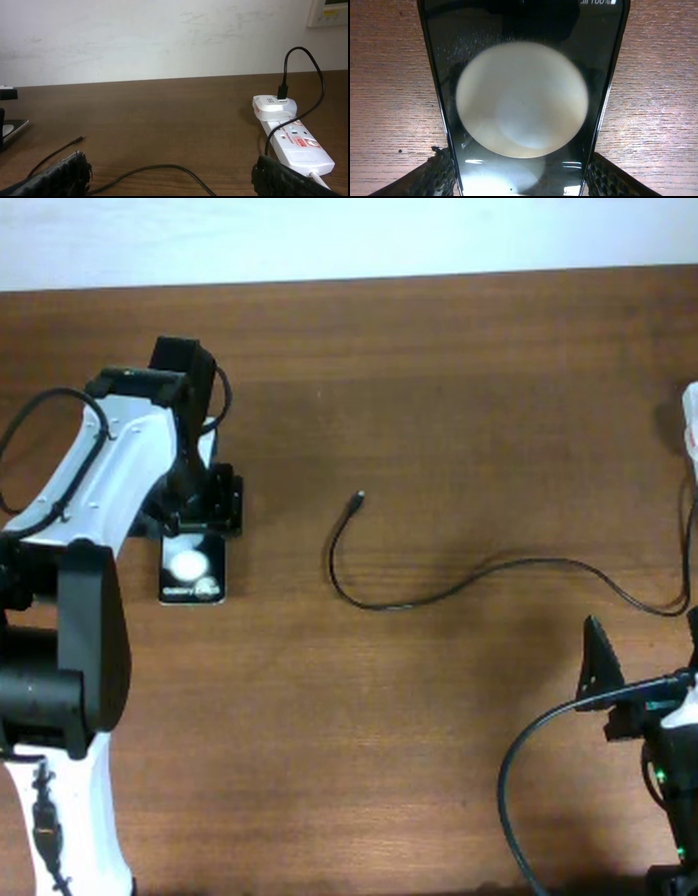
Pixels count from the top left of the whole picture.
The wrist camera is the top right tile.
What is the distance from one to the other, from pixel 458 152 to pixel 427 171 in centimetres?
1.9

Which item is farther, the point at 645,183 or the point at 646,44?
the point at 645,183

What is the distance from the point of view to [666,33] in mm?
91

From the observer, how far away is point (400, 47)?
0.324 ft

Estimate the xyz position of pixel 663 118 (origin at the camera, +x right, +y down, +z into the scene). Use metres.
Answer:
(0.089, 0.013, 0.112)

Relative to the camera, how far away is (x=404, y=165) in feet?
0.460

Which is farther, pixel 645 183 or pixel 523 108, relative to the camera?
pixel 645 183

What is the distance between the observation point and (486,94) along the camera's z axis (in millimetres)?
74

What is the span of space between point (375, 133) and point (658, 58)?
0.191 m

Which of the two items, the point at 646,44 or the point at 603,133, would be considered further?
the point at 603,133

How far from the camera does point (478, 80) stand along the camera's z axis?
0.072 meters

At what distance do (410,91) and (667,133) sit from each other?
0.558ft

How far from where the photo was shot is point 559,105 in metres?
0.077

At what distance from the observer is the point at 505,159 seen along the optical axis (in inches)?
3.40

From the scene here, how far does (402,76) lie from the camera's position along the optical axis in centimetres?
10.7

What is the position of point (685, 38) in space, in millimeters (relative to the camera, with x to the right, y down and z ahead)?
(84, -31, 91)

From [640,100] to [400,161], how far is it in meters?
0.179

